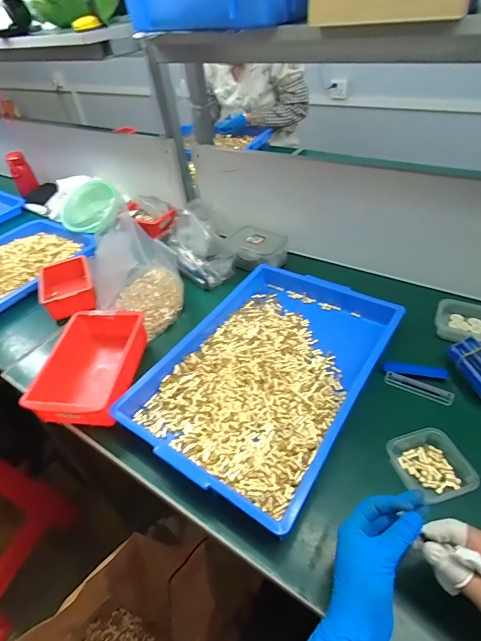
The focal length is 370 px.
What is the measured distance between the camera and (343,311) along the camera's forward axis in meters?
0.706

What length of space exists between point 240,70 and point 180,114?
24.70 inches

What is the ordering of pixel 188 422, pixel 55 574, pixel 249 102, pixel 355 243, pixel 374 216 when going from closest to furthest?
1. pixel 188 422
2. pixel 374 216
3. pixel 355 243
4. pixel 55 574
5. pixel 249 102

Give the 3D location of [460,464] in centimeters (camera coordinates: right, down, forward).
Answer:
(27.3, 17.9, 47.3)

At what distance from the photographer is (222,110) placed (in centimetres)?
156.5

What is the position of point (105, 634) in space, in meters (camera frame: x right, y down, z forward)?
(-0.352, 0.816, 0.979)

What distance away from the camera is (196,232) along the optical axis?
2.655 ft

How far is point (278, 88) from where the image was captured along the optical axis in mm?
1414

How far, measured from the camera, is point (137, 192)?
3.418 ft

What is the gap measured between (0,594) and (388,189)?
4.530 feet

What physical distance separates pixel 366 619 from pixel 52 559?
1088 mm

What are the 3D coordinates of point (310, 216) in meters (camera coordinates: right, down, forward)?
(0.186, -0.279, 0.982)

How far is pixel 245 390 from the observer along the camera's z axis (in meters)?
0.582

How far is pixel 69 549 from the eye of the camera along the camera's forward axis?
110.6 cm

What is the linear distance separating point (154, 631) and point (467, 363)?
1.045m

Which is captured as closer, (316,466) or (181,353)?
(316,466)

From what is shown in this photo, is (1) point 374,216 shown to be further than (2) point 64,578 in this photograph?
No

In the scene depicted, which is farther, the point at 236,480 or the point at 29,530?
the point at 29,530

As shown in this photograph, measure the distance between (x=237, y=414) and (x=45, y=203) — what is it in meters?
0.956

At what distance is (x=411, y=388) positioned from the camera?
0.574 meters

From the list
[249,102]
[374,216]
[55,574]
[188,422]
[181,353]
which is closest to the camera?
[188,422]

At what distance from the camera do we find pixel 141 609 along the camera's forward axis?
1.022 metres

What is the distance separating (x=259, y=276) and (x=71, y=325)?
377 mm
